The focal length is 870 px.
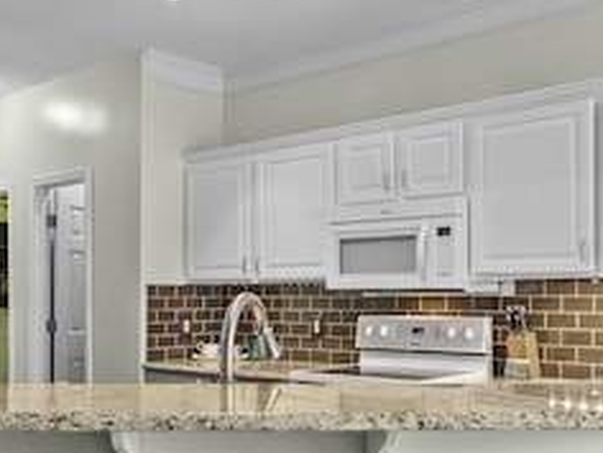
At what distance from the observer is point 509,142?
3724 mm

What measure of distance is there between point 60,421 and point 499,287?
298 centimetres

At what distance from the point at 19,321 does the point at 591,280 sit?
3.65 metres

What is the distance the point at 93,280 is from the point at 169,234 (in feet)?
1.89

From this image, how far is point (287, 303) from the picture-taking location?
5.01m

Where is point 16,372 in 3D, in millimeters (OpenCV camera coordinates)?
(-1874, 959, 5551)

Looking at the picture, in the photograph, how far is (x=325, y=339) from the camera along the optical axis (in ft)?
15.8

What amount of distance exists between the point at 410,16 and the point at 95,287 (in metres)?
2.35

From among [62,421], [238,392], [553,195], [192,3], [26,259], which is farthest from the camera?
[26,259]

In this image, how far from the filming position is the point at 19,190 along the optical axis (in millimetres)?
5668

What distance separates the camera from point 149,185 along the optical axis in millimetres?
4939

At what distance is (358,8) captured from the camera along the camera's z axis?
169 inches

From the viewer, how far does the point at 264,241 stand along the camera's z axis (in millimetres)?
4659

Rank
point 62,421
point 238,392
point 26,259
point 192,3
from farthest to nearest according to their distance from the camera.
point 26,259 > point 192,3 > point 238,392 > point 62,421

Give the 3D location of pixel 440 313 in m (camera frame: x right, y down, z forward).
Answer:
(0.69, 0.44, 4.37)

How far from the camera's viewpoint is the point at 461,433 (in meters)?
1.61

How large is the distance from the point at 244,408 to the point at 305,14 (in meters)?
3.28

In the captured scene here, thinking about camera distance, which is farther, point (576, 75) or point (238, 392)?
point (576, 75)

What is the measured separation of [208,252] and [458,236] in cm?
162

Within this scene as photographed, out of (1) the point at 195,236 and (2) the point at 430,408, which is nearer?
(2) the point at 430,408

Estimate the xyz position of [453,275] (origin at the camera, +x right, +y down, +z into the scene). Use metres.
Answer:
(0.66, 0.22, 3.87)

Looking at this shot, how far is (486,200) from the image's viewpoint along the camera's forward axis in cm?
378

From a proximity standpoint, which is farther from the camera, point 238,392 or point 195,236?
point 195,236
